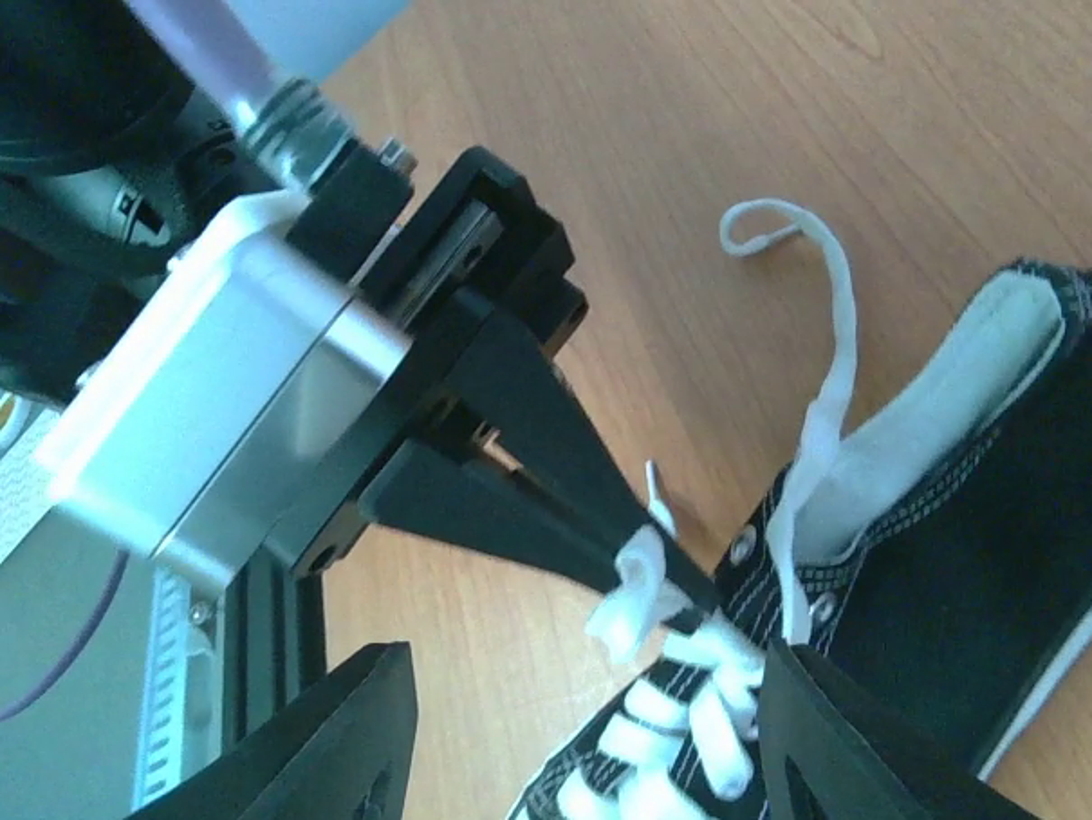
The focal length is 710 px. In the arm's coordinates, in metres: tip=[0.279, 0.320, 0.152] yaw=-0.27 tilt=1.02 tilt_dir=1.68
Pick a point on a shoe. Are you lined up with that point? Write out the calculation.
Shoe: at (964, 537)
Spot straight below the gripper: (837, 738)
Offset right in the image ≈ 0.044 m
Offset up in the image ≈ 0.042 m
Image right, in the arm's axes = (cos(yaw), sin(yaw)) = (cos(-0.27), sin(-0.27)) = (0.964, -0.267)
Image up, in the arm's axes = (-sin(yaw), cos(yaw)) = (0.267, 0.964)
Move = offset right · image right + offset up · image up = 0.044 · (0.964, -0.267) + 0.042 · (0.267, 0.964) = (0.054, 0.029) m
Target = tip + move = (0.279, 0.320) + (0.054, 0.029) = (0.333, 0.349) m
Length of the move = √(0.054² + 0.029²) = 0.061 m
Lined up (within 0.02 m)? 0.061 ≥ 0.02, so no
